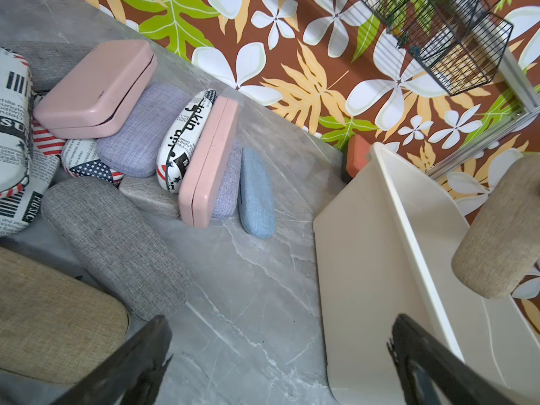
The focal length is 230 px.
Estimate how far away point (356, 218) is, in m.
0.32
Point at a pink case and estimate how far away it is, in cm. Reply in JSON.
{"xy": [84, 108], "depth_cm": 21.3}
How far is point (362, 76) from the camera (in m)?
0.57
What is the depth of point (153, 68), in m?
0.31
